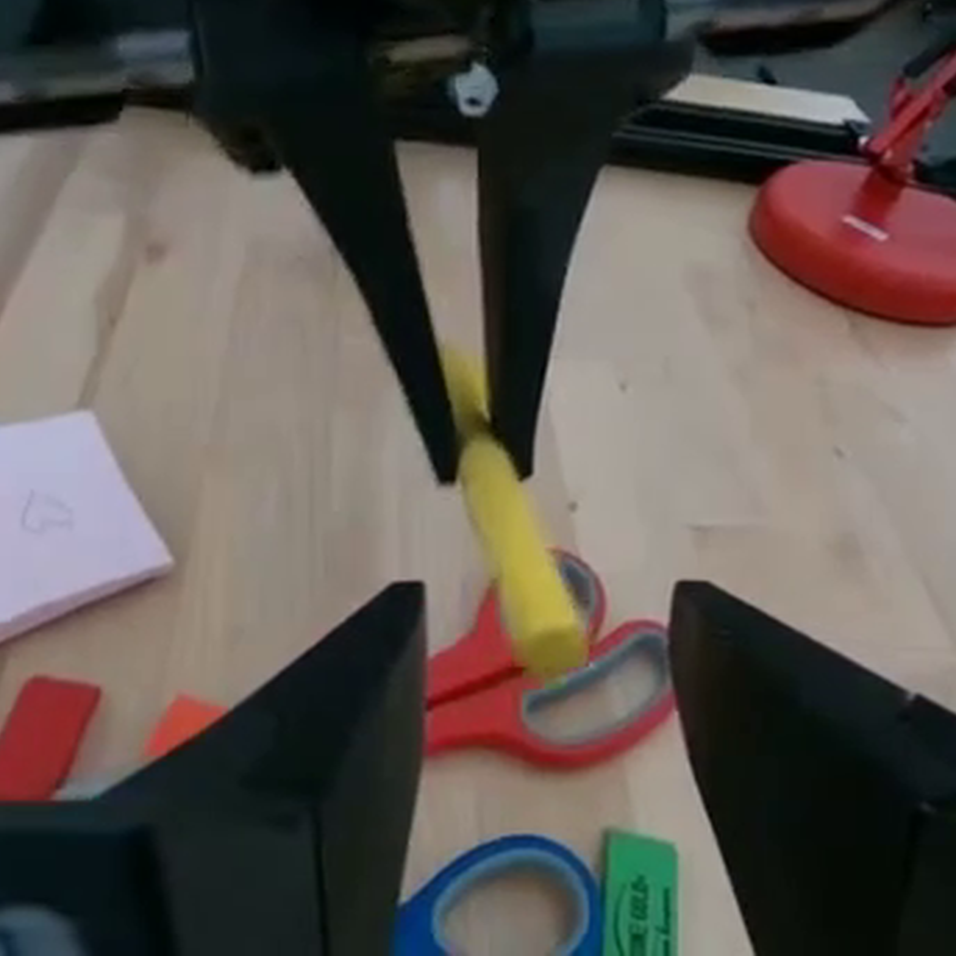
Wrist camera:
(1) If the arm reached for the image centre instead of the green eraser, which way would it need to shift to reach the green eraser, left or right?
Solution: Right.
(2) Would you be wrong to say the green eraser is in neither the centre nor the left of the picture?
Solution: No.
